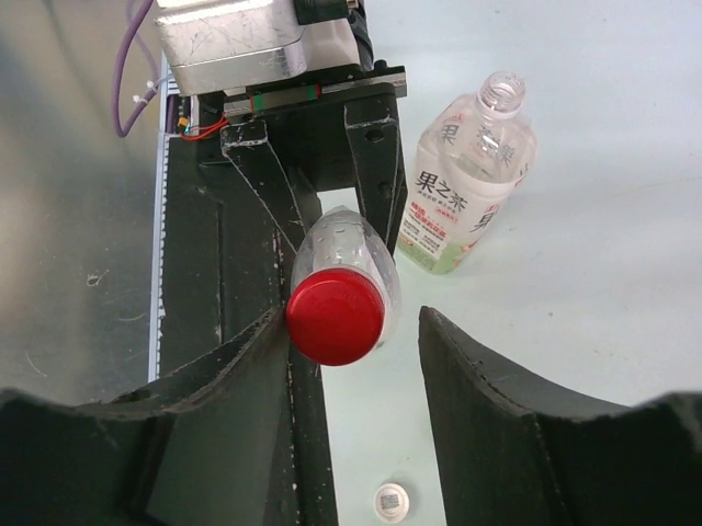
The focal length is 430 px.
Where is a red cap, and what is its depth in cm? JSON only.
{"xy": [335, 315], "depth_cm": 13.6}
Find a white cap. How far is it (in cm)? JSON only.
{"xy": [391, 499], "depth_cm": 37.3}
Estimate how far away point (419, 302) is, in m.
0.45
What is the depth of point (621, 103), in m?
0.58
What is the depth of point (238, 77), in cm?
13.3
